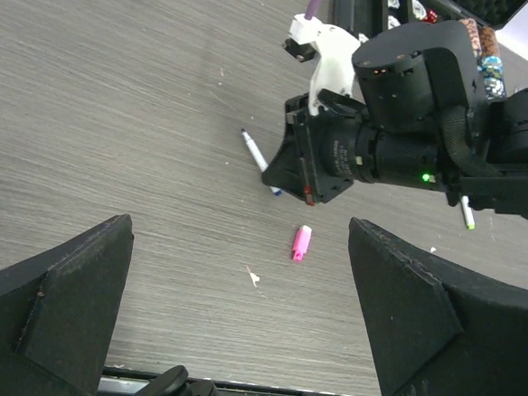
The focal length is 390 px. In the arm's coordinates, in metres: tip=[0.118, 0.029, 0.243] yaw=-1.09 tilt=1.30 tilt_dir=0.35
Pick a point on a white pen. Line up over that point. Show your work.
White pen: pixel (247, 137)
Where the gripper would land: (124, 294)
Offset right in the image ≈ 0.115 m
Offset up in the image ≈ 0.180 m
Image right, in the arm's axes = (cos(yaw), sin(yaw)) = (cos(-1.09), sin(-1.09)) = (0.462, -0.887)
Image up, in the arm's axes = (-sin(yaw), cos(yaw)) = (0.887, 0.462)
Move = offset right × image right + offset up × image up = 0.115 × (0.462, -0.887) + 0.180 × (0.887, 0.462) = (0.213, -0.019) m
Target = tip + move = (0.118, 0.029) + (0.213, -0.019) = (0.331, 0.010) m
Length of the move = √(0.213² + (-0.019)²) = 0.214 m
Lined up before the move (within 0.02 m)? 0.214 ≥ 0.02, so no
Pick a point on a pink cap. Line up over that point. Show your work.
Pink cap: pixel (300, 247)
Where the gripper would land: (124, 294)
Offset right in the image ≈ 0.179 m
Offset up in the image ≈ 0.058 m
Image right, in the arm's axes = (cos(yaw), sin(yaw)) = (cos(-1.09), sin(-1.09)) = (0.462, -0.887)
Image up, in the arm's axes = (-sin(yaw), cos(yaw)) = (0.887, 0.462)
Move = offset right × image right + offset up × image up = 0.179 × (0.462, -0.887) + 0.058 × (0.887, 0.462) = (0.134, -0.132) m
Target = tip + move = (0.118, 0.029) + (0.134, -0.132) = (0.252, -0.103) m
Length of the move = √(0.134² + (-0.132)²) = 0.188 m
Lined up before the move (within 0.02 m)? 0.188 ≥ 0.02, so no
